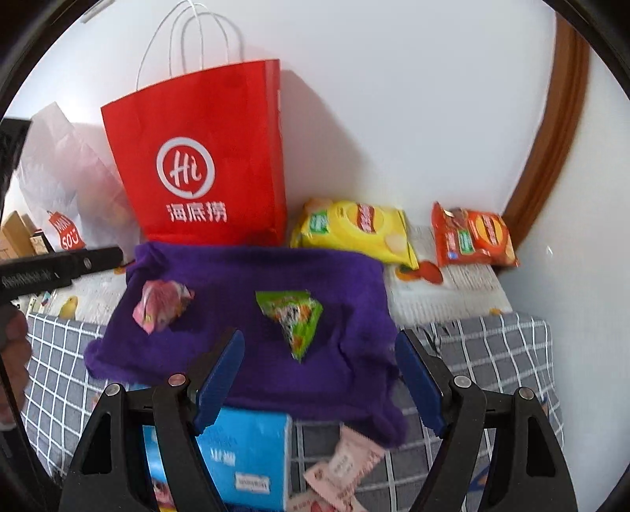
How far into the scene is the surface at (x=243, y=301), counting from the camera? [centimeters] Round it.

30 centimeters

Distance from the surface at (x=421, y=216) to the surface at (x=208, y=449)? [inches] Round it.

19 inches

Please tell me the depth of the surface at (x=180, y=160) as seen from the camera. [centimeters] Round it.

23 centimeters

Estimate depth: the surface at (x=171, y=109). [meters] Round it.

0.18 meters

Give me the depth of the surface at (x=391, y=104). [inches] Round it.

11 inches

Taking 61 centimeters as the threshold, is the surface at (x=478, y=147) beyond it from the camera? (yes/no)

no

